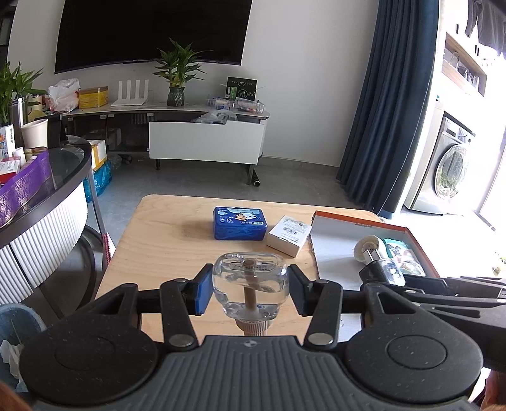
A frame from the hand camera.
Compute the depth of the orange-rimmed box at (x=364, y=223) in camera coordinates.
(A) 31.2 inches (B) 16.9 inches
(B) 16.9 inches
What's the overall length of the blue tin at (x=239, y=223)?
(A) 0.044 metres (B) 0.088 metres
(B) 0.088 metres
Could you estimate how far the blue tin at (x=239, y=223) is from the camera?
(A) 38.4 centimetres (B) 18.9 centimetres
(A) 38.4 centimetres
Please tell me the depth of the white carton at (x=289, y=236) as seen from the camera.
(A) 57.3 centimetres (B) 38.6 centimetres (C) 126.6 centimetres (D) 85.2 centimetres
(B) 38.6 centimetres
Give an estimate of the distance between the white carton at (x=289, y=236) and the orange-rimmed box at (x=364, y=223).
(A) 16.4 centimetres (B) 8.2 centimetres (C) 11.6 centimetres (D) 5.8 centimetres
(A) 16.4 centimetres
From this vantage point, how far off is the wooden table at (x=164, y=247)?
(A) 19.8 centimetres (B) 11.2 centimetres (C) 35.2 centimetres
(C) 35.2 centimetres
